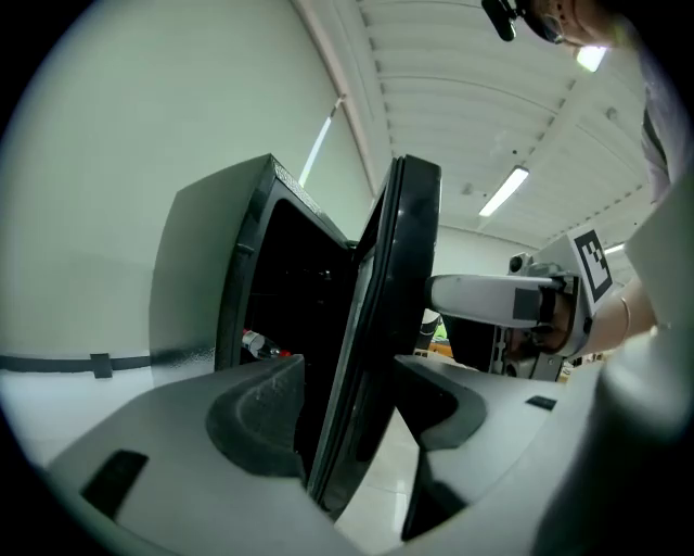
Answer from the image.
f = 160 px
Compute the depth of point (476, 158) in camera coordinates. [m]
The depth is 1.568 m.
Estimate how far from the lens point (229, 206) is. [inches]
Close to 6.0 in.
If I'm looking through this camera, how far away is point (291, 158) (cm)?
It's roughly 86.4 cm from the lens.
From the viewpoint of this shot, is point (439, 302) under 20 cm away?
Yes.
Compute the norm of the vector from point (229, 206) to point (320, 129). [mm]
Around 1366 mm.
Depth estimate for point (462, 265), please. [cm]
Its depth is about 311.1 cm.
